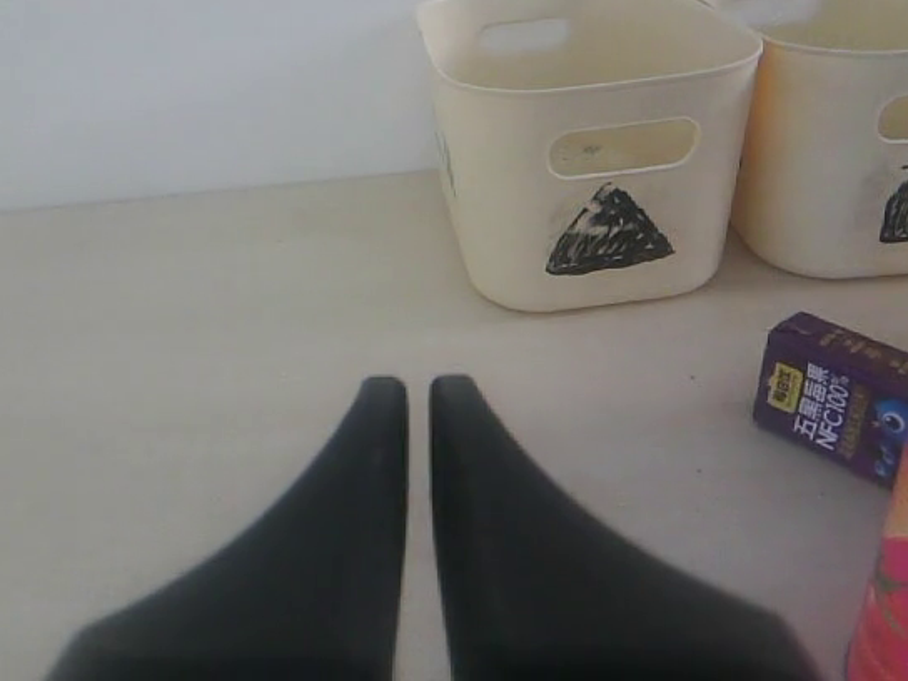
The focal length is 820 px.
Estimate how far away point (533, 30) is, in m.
0.64
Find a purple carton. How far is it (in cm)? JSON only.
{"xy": [838, 399], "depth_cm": 34.9}
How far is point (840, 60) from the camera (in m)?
0.42
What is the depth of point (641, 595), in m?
0.07
